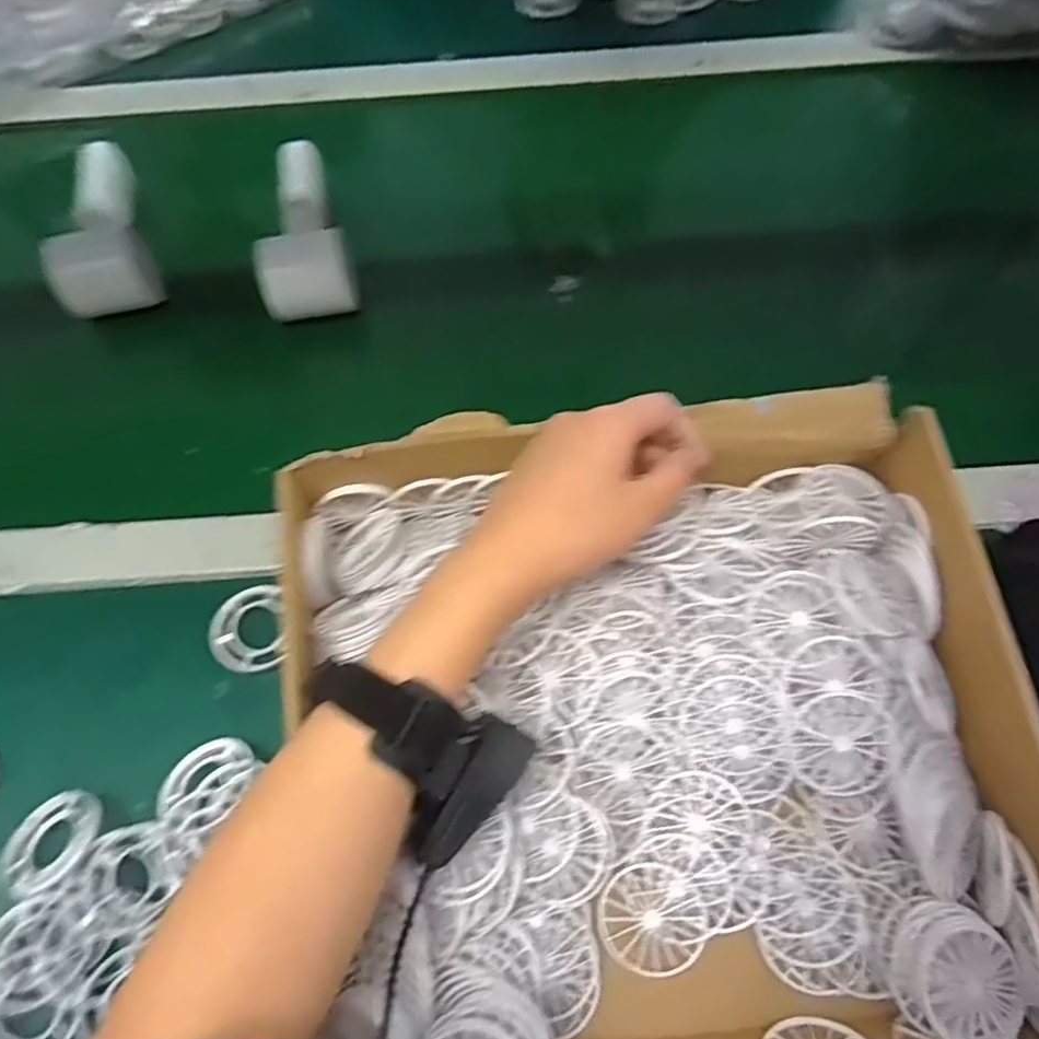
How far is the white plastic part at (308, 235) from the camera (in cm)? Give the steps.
Endpoints: (280, 145), (328, 317)
Actual span ≈ 13.0 cm
Apparent span = √((328 − 280)² + (317 − 145)²) = 179 px
Focal length ≈ 700 px
Distance = focal length × actual span ÷ apparent span = 700 × 13.0 ÷ 179 = 50.8 cm
